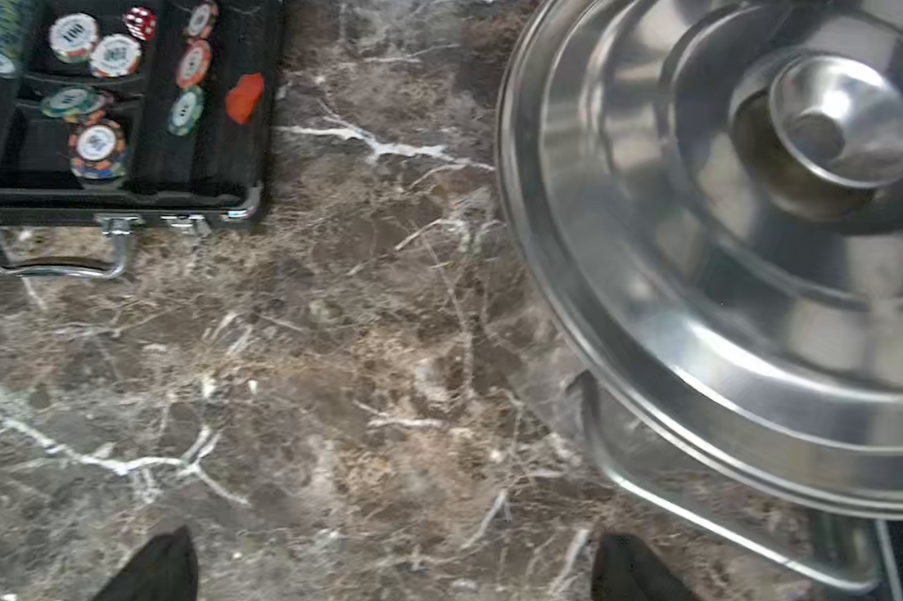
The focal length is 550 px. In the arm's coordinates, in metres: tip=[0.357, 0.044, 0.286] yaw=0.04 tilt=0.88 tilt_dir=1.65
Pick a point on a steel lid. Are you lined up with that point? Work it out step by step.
Steel lid: at (817, 204)
Going straight down, the gripper lands at: (408, 516)
Error right in the image ≈ 0.167 m
Error up in the image ≈ 0.111 m
Image right, in the arm's axes = (cos(yaw), sin(yaw)) = (cos(0.04), sin(0.04)) = (0.999, 0.040)
Image up, in the arm's axes = (-sin(yaw), cos(yaw)) = (-0.040, 0.999)
Move = error right * image right + error up * image up = 0.167 * (0.999, 0.040) + 0.111 * (-0.040, 0.999) = (0.162, 0.118) m
Target = tip + move = (0.357, 0.044) + (0.162, 0.118) = (0.519, 0.162) m
Distance to move = sqrt(0.162^2 + 0.118^2) = 0.200 m
Lined up (within 0.02 m)? 0.200 >= 0.02, so no
